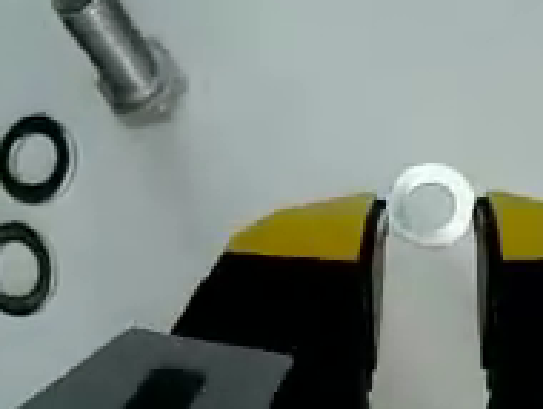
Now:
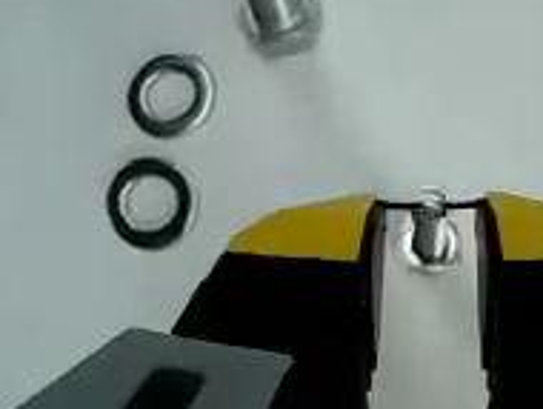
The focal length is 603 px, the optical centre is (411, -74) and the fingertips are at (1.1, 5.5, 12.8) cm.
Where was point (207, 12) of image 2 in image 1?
[76, 72]
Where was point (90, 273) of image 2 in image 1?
out of view
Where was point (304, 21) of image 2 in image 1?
[162, 91]
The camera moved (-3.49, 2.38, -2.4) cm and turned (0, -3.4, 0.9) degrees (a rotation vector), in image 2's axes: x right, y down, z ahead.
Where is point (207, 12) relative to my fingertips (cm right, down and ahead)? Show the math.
Same point in image 1: (76, 72)
Lens distortion: too large to triangulate
Depth ~ 24.1 cm
Right of the camera ~ -8.6 cm
Down from the camera ~ 3.6 cm
From the fingertips = (right, down, depth) - fingertips = (-8.6, 3.6, 24.1) - (1.1, 5.5, 12.8) = (-9.7, -1.9, 11.3) cm
Between the fingers? no
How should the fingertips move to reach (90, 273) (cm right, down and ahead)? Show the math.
Same point in image 1: out of view, so can't triangulate
Depth ~ 16.6 cm
Right of the camera ~ -11.5 cm
Down from the camera ~ 12.4 cm
From the fingertips = (right, down, depth) - fingertips = (-11.5, 12.4, 16.6) - (1.1, 5.5, 12.8) = (-12.6, 6.9, 3.8) cm
Between the fingers? no
